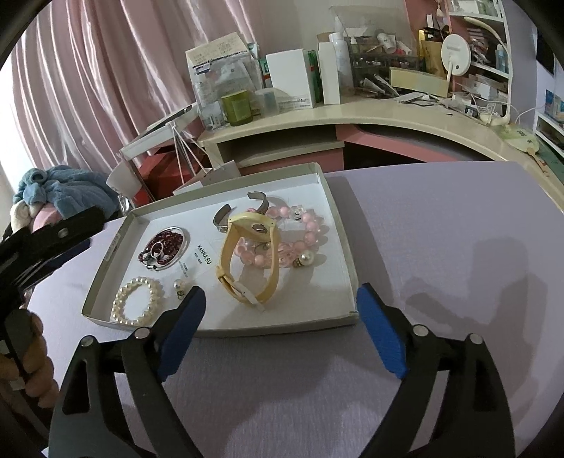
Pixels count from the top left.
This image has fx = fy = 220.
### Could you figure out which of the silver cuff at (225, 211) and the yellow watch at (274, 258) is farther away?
the silver cuff

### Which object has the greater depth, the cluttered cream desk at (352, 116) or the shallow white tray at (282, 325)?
the cluttered cream desk

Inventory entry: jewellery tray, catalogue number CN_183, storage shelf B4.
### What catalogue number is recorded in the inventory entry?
CN_183

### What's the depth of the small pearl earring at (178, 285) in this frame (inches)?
7.5 inches

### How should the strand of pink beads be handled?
Lift it gently, without pulling the strand.

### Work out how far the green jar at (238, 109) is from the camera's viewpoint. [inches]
20.6 inches

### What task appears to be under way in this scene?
Jewellery items appear to be getting picked from or arranged in a tray.

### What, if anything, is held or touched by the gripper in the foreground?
The gripper is open and does not appear to be holding anything.

